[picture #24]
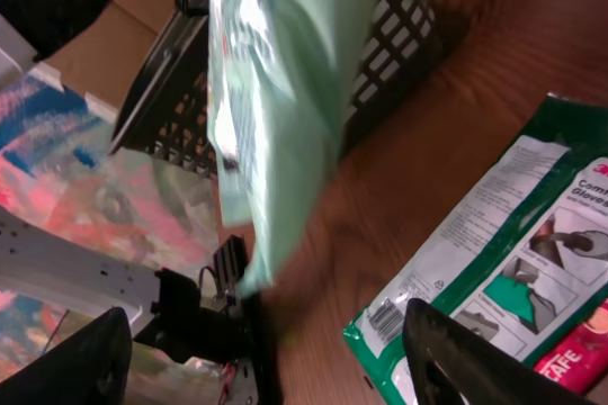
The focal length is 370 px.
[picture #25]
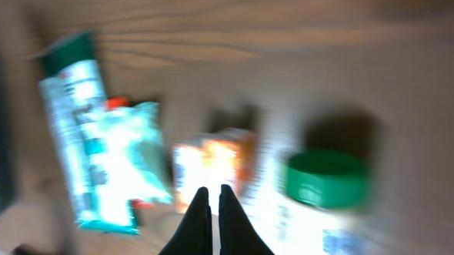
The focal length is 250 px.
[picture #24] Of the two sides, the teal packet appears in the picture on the right.
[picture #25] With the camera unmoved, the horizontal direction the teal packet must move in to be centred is right.
